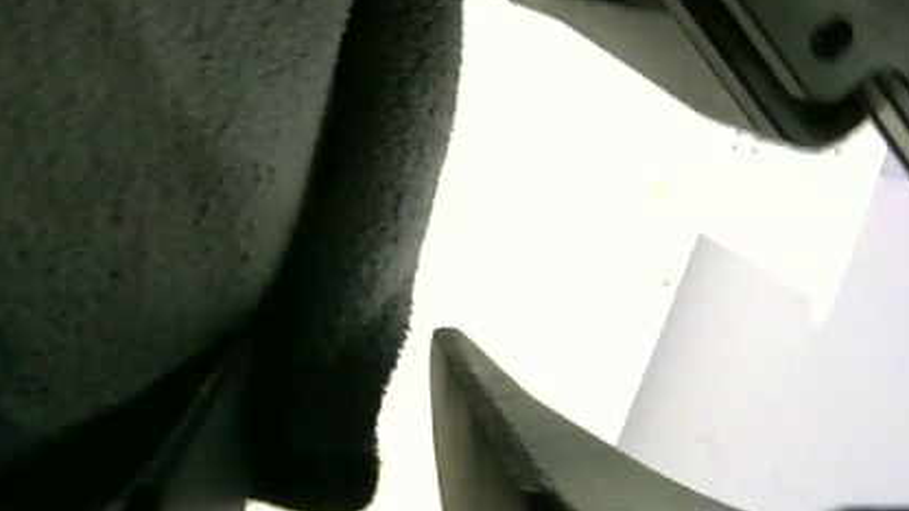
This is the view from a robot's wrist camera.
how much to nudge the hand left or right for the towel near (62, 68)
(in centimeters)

3.0cm to the left

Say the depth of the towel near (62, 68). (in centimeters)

9.4cm

